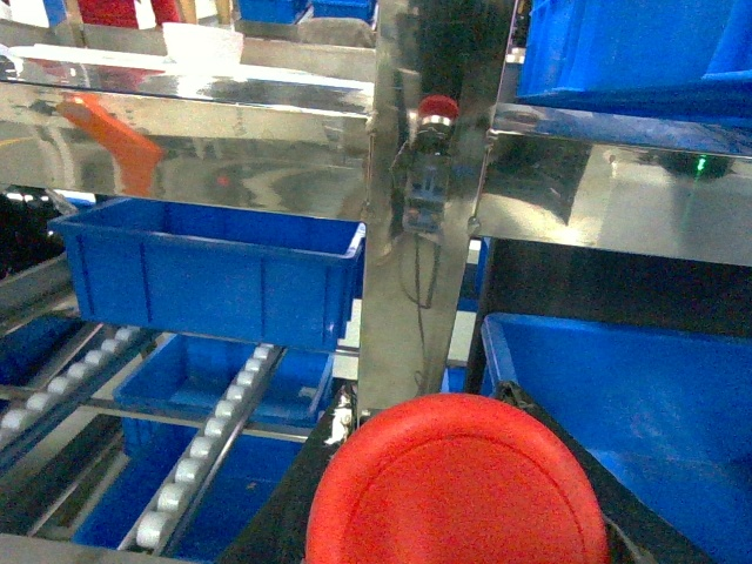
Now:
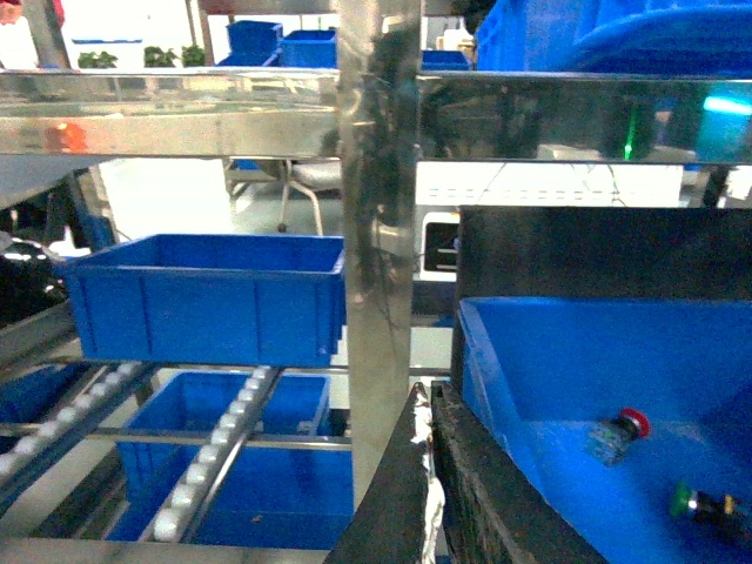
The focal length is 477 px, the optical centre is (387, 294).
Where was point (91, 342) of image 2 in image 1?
[88, 303]
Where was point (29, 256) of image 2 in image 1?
[31, 197]
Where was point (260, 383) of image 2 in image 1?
[261, 364]
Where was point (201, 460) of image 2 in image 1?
[192, 454]
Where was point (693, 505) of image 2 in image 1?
out of view
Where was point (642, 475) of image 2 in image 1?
hidden
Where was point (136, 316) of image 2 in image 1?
[136, 282]
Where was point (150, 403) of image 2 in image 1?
[153, 357]
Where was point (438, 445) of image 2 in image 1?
on the gripper
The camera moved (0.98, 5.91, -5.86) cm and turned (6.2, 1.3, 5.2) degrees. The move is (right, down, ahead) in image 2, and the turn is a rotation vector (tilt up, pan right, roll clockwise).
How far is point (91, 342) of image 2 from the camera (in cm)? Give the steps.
Same point in image 1: (88, 303)
Lens distortion: small
Without the rotation = (88, 303) rotated by (-6.2, -1.3, -5.2) degrees = (74, 384)
Parallax in y = 384 - 342 = 42 px
Pixels from centre = 384 - 294 = 90 px
Depth = (focal length * move down - pixels from centre * move ahead) / parallax = (477 * 5.91 - 90 * (-5.86)) / 42 = (2819.07 - (-527.4)) / 42 = 3346.47 / 42 = 79.7 cm
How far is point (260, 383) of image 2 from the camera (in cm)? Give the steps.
Same point in image 1: (261, 364)
Lens distortion: small
Without the rotation = (261, 364) rotated by (-6.2, -1.3, -5.2) degrees = (256, 430)
Parallax in y = 430 - 383 = 47 px
Pixels from centre = 430 - 294 = 136 px
Depth = (focal length * move down - pixels from centre * move ahead) / parallax = (477 * 5.91 - 136 * (-5.86)) / 47 = (2819.07 - (-796.96)) / 47 = 3616.03 / 47 = 76.9 cm
